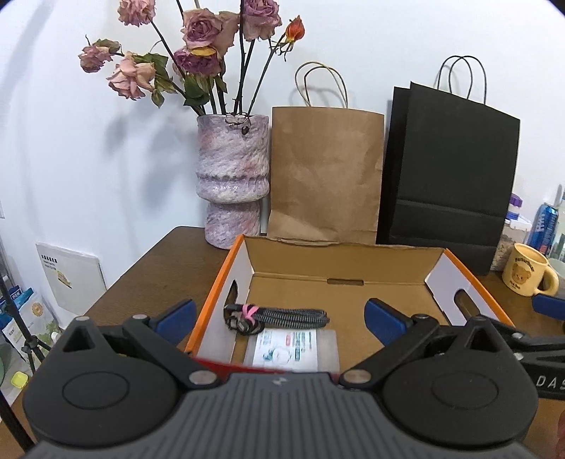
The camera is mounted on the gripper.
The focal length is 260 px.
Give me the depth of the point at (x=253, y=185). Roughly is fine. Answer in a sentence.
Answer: In this image, the depth of the point at (x=253, y=185) is roughly 0.43 m.
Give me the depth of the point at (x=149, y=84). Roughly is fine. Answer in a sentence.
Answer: In this image, the depth of the point at (x=149, y=84) is roughly 0.32 m.
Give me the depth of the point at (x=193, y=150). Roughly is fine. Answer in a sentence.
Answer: In this image, the depth of the point at (x=193, y=150) is roughly 0.53 m.
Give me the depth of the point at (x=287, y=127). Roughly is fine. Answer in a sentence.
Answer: In this image, the depth of the point at (x=287, y=127) is roughly 0.44 m.
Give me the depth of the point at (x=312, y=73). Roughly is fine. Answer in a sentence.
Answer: In this image, the depth of the point at (x=312, y=73) is roughly 0.43 m.
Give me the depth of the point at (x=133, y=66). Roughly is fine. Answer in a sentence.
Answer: In this image, the depth of the point at (x=133, y=66) is roughly 0.27 m.
